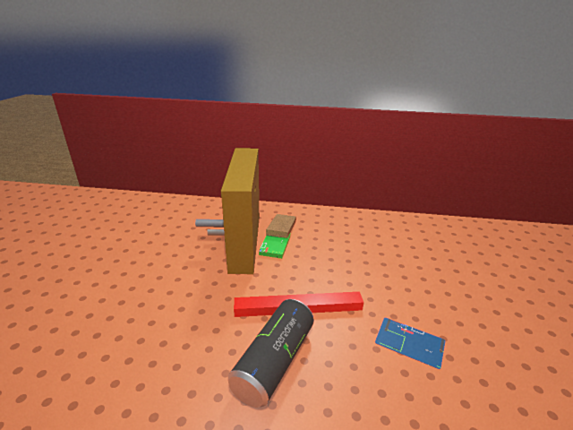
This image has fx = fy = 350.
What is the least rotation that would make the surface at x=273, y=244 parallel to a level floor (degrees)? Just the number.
0

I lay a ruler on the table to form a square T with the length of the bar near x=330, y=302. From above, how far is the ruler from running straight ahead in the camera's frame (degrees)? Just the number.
5

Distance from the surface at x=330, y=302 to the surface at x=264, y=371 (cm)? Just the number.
17.1

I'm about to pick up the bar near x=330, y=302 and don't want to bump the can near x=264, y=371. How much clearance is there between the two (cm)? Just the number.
1.2

